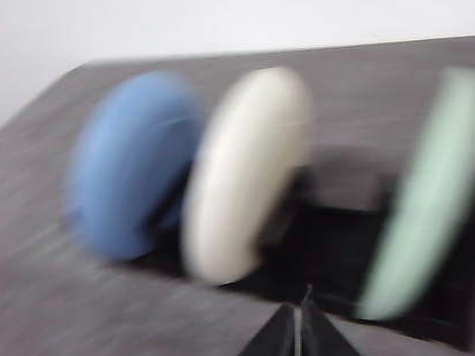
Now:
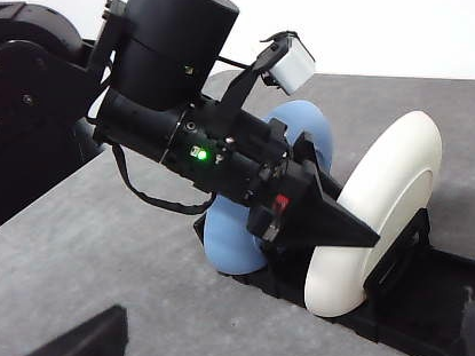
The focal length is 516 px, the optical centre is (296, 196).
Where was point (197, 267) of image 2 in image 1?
[84, 262]
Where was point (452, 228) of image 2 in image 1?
[334, 184]
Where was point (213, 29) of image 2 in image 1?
moved
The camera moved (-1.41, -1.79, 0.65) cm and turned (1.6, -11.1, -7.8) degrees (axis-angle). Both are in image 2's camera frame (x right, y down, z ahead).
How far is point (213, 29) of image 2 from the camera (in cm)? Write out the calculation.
Match in image 1: it moved, so can't triangulate
Depth by eye ≈ 31.4 cm
